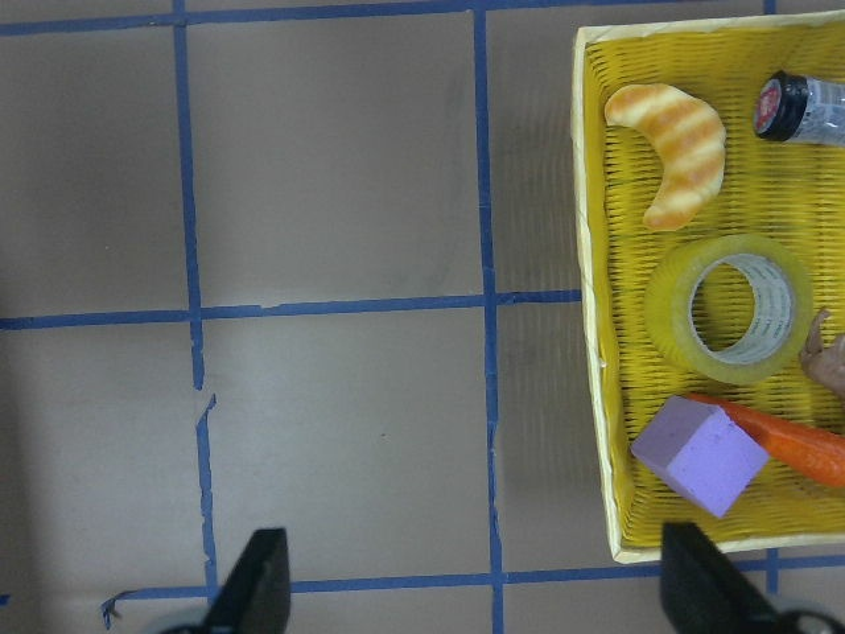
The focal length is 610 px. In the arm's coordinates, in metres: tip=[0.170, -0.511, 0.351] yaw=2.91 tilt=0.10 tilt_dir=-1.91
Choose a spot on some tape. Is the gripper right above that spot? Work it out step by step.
Tape: pixel (775, 276)
Going straight down, the gripper lands at: (439, 387)
Offset right in the picture ≈ 0.254 m
Offset up in the picture ≈ 0.082 m
Picture right, in the arm's axes = (cos(yaw), sin(yaw)) = (cos(2.91), sin(2.91)) = (-0.973, 0.230)
Picture up, in the arm's axes = (-sin(yaw), cos(yaw)) = (-0.230, -0.973)
Move = offset right × picture right + offset up × picture up = 0.254 × (-0.973, 0.230) + 0.082 × (-0.230, -0.973) = (-0.266, -0.021) m
Target = tip + move = (0.170, -0.511) + (-0.266, -0.021) = (-0.096, -0.532) m
Length of the move = √((-0.266)² + (-0.021)²) = 0.267 m
Lined up (within 0.02 m)? 0.267 ≥ 0.02, so no
